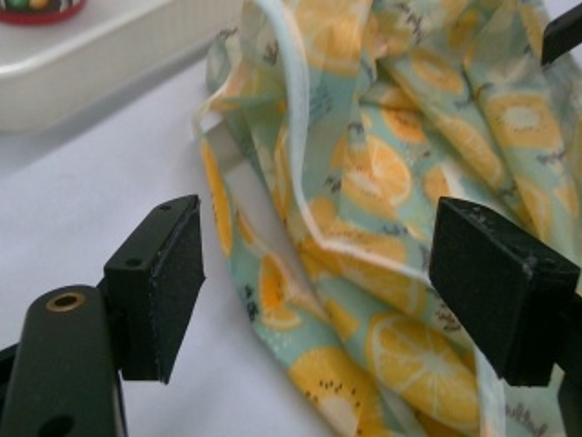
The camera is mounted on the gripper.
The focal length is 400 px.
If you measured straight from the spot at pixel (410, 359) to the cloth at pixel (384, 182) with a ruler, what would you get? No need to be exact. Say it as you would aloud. Ten centimetres.
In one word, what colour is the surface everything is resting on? White
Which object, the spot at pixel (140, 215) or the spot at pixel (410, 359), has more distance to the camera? The spot at pixel (140, 215).
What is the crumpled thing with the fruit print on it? A piece of thin fabric
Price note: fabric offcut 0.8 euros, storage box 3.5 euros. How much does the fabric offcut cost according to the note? The fabric offcut costs 0.8 euros.
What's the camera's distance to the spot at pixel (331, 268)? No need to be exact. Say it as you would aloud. Fifteen centimetres.
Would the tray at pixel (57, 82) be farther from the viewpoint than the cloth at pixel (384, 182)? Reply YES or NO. NO.
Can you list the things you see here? Fruit-print fabric, white tray, red-rimmed object, black gripper fingers
